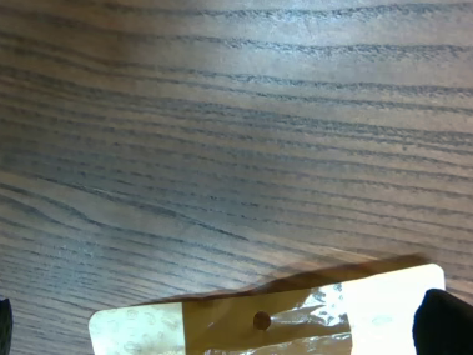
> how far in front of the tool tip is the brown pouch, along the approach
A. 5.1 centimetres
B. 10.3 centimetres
A. 5.1 centimetres
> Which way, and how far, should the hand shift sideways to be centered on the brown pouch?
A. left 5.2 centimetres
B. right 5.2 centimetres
B. right 5.2 centimetres
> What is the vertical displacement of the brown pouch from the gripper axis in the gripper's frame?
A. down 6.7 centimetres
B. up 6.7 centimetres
A. down 6.7 centimetres
